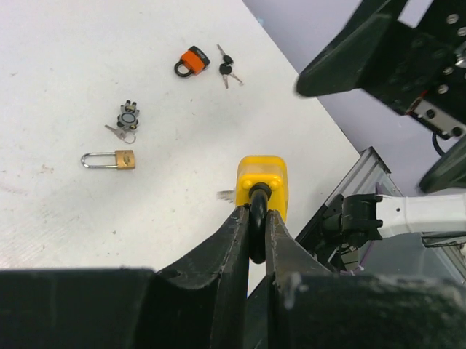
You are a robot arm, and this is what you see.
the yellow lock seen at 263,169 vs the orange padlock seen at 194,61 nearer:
The yellow lock.
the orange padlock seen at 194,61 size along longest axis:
6.8 cm.
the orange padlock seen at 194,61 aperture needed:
4.4 cm.
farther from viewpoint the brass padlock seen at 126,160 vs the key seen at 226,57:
The key.
